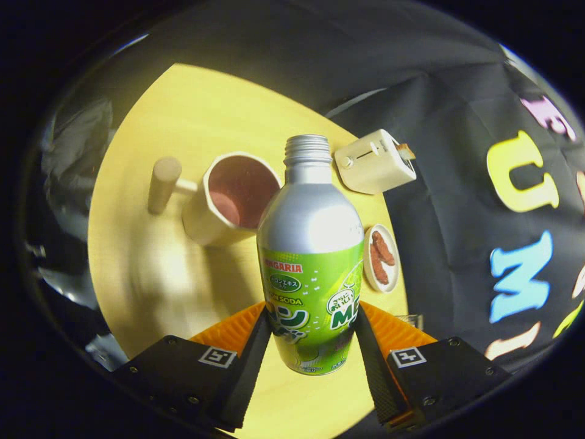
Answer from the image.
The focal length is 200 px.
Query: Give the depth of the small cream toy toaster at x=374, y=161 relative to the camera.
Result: Depth: 42.1 centimeters.
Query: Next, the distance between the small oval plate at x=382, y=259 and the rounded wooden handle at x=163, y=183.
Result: About 50.4 centimeters.
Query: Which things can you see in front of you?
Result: bottle, mug, toaster, oval dish, table, colourful letters
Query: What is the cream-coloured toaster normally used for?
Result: toasting bread
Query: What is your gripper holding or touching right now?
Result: a green and silver bottle
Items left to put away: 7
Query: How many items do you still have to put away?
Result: 7 items
